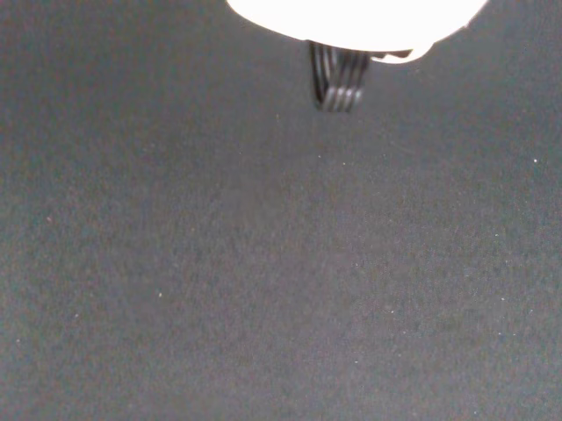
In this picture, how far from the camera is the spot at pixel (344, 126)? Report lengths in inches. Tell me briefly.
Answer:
From the viewpoint of this photo, the spot at pixel (344, 126) is 9.8 in away.
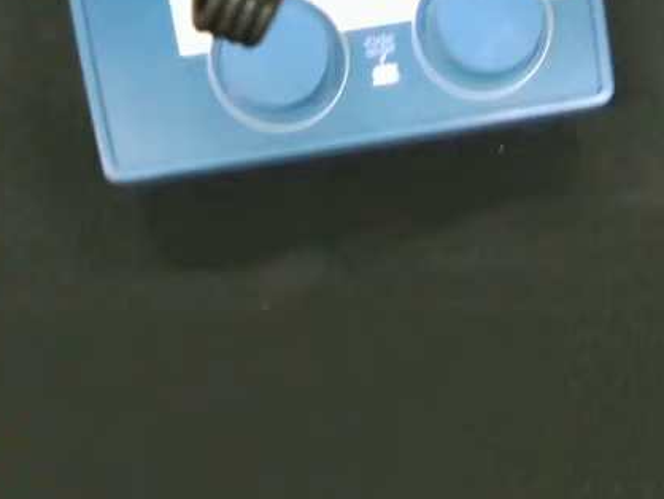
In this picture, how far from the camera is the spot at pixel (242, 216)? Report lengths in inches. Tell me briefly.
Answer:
From the viewpoint of this photo, the spot at pixel (242, 216) is 12.5 in away.
